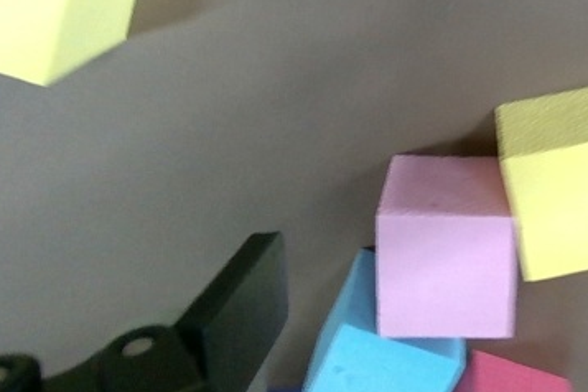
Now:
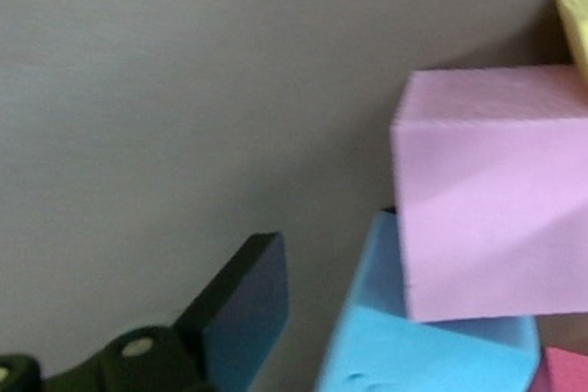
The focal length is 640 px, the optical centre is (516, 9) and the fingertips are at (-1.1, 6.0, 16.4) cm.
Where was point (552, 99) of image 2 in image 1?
[484, 194]
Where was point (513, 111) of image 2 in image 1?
[456, 205]
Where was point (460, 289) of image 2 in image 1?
[413, 318]
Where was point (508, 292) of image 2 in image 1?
[445, 322]
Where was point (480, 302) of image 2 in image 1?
[426, 327]
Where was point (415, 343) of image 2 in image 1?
[381, 350]
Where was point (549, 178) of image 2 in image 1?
[476, 253]
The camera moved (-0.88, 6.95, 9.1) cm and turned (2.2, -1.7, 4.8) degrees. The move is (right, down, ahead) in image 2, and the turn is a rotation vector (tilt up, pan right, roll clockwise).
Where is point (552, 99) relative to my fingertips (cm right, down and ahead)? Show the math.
Same point in image 1: (484, 194)
Lens distortion: small
Without the rotation = (484, 194) rotated by (-2.2, 1.7, -4.8) degrees = (520, 222)
Shift in y = 222 - 99 = 123 px
Pixels from centre = 222 - 9 = 213 px
Depth = (focal length * move down - pixels from centre * move ahead) / shift = (640 * 6.95 - 213 * 9.1) / 123 = (4448 - 1938.3) / 123 = 2509.7 / 123 = 20.4 cm
Right of the camera = (x - centre x) * depth / focal length = (552 - 516) * 20.4 / 640 = 1.1 cm
Down from the camera = (y - centre y) * depth / focal length = (99 - 9) * 20.4 / 640 = 2.9 cm
Offset = (right, down, depth) - fingertips = (1.1, 2.9, 20.4) - (-1.1, 6.0, 16.4) = (2.2, -3.1, 4.0) cm
Between the fingers? no
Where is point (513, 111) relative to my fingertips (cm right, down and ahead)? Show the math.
Same point in image 1: (456, 205)
Lens distortion: small
Without the rotation = (456, 205) rotated by (-2.2, 1.7, -4.8) degrees = (492, 235)
Shift in y = 235 - 111 = 124 px
Pixels from centre = 235 - 9 = 226 px
Depth = (focal length * move down - pixels from centre * move ahead) / shift = (640 * 6.95 - 226 * 9.1) / 124 = (4448 - 2056.6) / 124 = 2391.4 / 124 = 19.3 cm
Right of the camera = (x - centre x) * depth / focal length = (513 - 516) * 19.3 / 640 = -0.1 cm
Down from the camera = (y - centre y) * depth / focal length = (111 - 9) * 19.3 / 640 = 3.1 cm
Offset = (right, down, depth) - fingertips = (-0.1, 3.1, 19.3) - (-1.1, 6.0, 16.4) = (1.0, -2.9, 2.9) cm
Between the fingers? no
